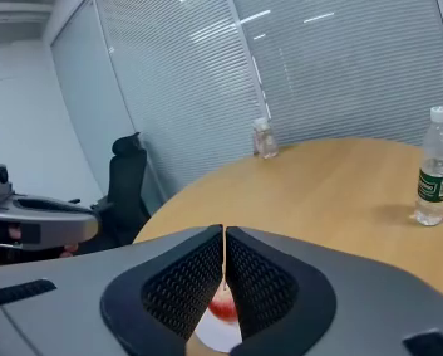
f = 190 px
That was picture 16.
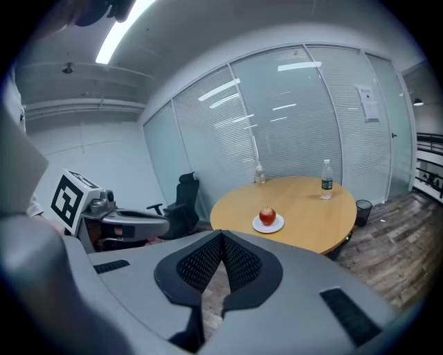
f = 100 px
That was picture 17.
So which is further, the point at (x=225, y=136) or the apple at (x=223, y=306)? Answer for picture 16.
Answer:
point at (x=225, y=136)
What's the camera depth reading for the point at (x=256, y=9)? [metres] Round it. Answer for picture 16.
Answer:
0.70
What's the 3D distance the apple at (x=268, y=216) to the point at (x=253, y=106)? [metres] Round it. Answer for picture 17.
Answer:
1.22
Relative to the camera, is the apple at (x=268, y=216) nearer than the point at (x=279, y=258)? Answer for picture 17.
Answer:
no
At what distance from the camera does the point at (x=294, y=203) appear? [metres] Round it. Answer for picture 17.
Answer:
0.54
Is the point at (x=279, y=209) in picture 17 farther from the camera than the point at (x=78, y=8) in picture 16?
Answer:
no
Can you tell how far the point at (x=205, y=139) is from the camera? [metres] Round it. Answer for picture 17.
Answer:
1.44
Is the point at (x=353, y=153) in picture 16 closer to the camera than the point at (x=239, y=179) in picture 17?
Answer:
yes
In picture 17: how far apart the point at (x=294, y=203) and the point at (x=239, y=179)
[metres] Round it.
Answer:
0.88
